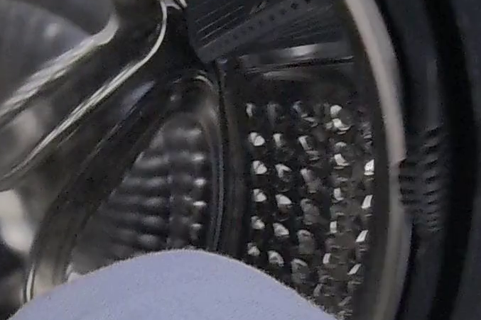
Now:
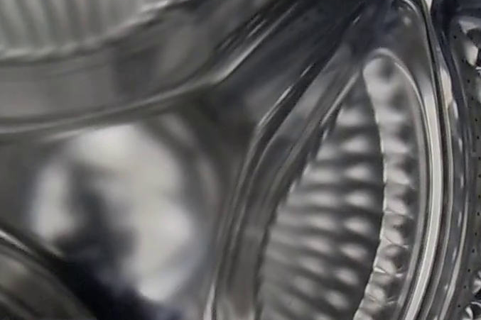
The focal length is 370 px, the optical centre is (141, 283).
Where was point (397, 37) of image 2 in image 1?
[196, 102]
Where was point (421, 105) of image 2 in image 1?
[211, 149]
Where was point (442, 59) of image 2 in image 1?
[233, 117]
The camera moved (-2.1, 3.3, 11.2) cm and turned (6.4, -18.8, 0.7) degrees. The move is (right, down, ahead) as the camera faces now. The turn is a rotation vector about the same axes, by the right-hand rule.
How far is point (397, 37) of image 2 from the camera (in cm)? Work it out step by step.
Same point in image 1: (196, 102)
Lens distortion: too large to triangulate
Depth by eye ≈ 18.6 cm
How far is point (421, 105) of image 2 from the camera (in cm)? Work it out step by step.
Same point in image 1: (211, 149)
Lens distortion: too large to triangulate
Depth by eye ≈ 20.5 cm
